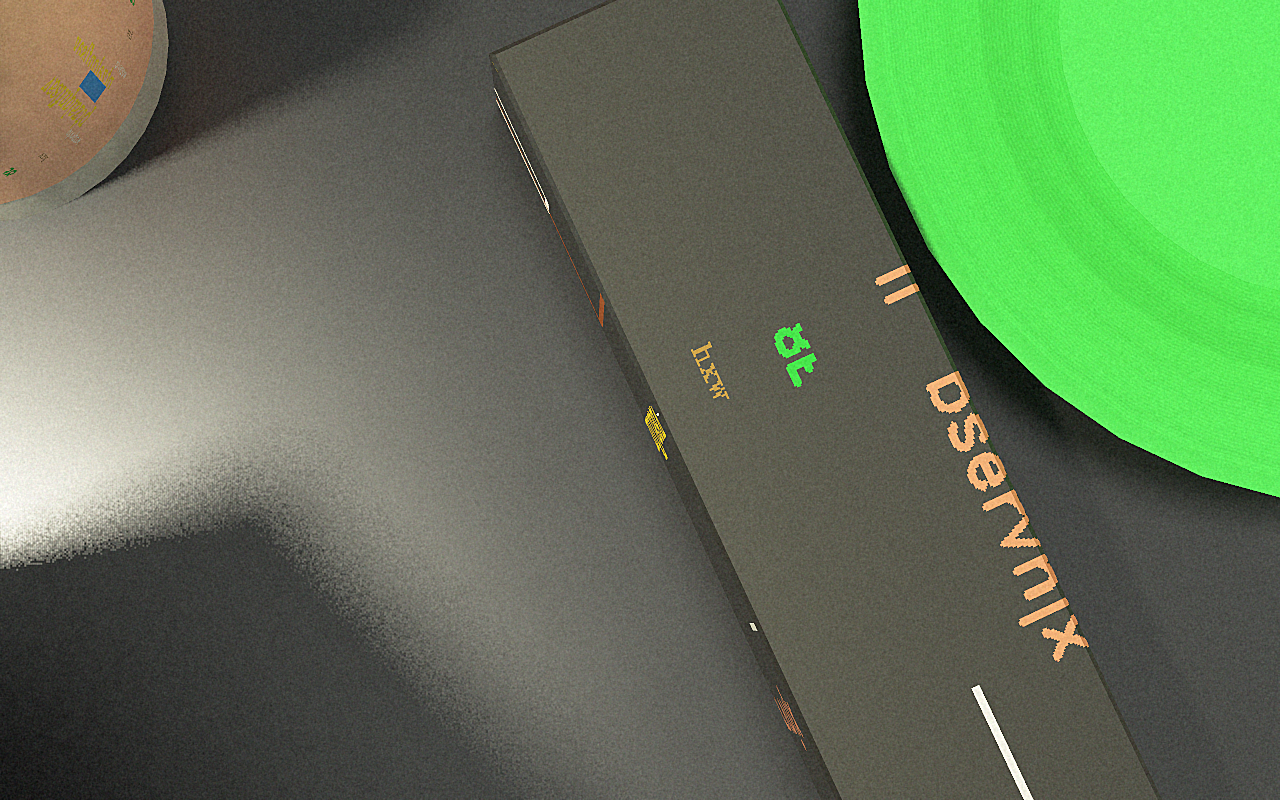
What's the depth of pixel [210, 644] in this frame (millimeters)? Reply in plain English.
Answer:
Measured from the camera, pixel [210, 644] is 412 mm away.
depth of pixel [311, 635]
[millimeters] Reply in plain English.
Answer:
The photo places pixel [311, 635] at a depth of 413 mm.
Find out if pixel [691, 483] is farther than 200 mm from the camera
Answer:
yes
camera to pixel [686, 255] distance pls
[millimeters] Reply in plain English.
Answer:
Measured from the camera, pixel [686, 255] is 383 mm away.
How far would I have to move to get from pixel [691, 483] to pixel [210, 644] in a straight line (millimeters)? Reply in plain English.
Answer:
Pixel [691, 483] and pixel [210, 644] sit about 92 mm from each other.
Let me know whether pixel [575, 120] is farther from the camera than 250 mm.
Answer:
yes
Please determine how far apart pixel [1251, 138] and pixel [311, 635] are. [millimeters] Reply in plain English.
Answer:
The Euclidean distance from pixel [1251, 138] to pixel [311, 635] measures 184 mm.
200 mm — is pixel [1251, 138] closer than that to the camera?
Answer:
no
